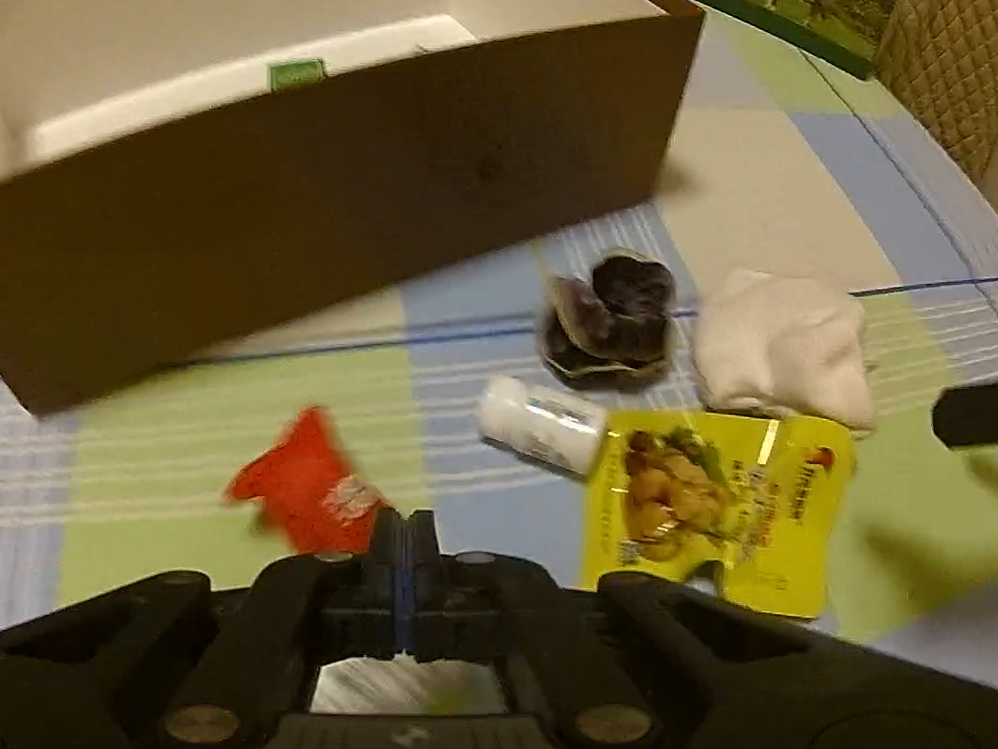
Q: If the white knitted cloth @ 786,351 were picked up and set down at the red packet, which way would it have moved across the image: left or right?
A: left
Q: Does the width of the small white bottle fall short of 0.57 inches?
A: Nope.
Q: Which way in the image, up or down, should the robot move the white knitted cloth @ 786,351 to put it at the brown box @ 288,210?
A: up
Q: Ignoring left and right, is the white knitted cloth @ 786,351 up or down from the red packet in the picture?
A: up
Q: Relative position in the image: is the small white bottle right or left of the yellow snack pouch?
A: left
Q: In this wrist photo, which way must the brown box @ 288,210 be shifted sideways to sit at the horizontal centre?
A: right
